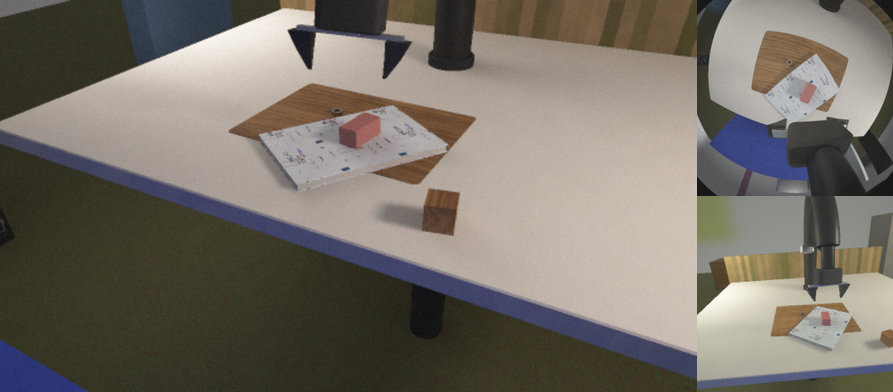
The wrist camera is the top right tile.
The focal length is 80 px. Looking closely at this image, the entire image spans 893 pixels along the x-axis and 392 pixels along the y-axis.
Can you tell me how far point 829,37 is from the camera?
0.630 feet

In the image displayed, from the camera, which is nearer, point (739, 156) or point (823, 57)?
point (823, 57)

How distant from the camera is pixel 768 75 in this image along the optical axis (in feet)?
0.809

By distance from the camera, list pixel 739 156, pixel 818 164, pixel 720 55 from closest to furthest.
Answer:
1. pixel 818 164
2. pixel 720 55
3. pixel 739 156

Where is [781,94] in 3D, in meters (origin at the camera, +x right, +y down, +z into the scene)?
(-0.045, -0.012, 0.259)

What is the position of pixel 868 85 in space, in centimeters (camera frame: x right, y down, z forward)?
(34.9, -5.6, 24.8)

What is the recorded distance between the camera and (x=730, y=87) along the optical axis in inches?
10.31

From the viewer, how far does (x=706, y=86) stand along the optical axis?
101.5 centimetres

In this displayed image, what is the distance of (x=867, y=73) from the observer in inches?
8.96

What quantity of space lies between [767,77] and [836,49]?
262 millimetres

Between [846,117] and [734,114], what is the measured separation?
5.805 ft

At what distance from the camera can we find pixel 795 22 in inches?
6.89

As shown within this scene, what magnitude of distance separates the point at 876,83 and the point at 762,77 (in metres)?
0.541

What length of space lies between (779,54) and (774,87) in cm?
11.3

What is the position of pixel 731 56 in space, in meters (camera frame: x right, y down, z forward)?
(-0.267, -0.174, 0.212)

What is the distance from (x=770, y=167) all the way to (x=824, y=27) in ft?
2.540

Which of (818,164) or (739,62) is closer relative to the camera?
(818,164)

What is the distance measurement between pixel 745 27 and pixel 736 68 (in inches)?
7.06

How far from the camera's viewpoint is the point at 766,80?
25.3 cm

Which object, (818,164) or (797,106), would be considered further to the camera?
(797,106)

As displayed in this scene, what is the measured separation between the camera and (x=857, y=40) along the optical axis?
18.1cm

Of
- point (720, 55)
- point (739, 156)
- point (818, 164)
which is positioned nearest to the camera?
point (818, 164)

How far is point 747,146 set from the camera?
0.427 meters
